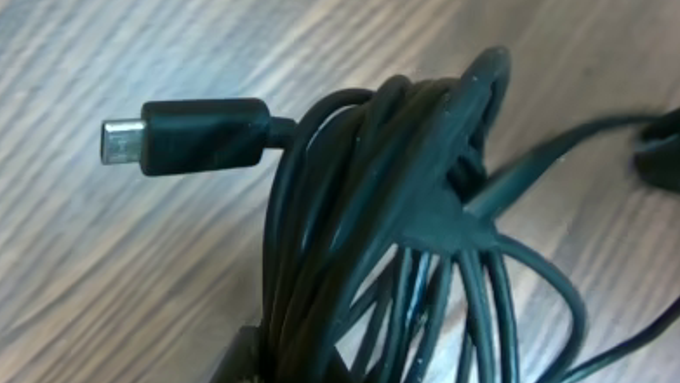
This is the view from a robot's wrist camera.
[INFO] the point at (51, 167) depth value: 23.1 cm
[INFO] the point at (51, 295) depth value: 23.0 cm
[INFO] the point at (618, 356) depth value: 30.0 cm
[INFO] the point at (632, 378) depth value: 30.2 cm
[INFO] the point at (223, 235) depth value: 25.0 cm
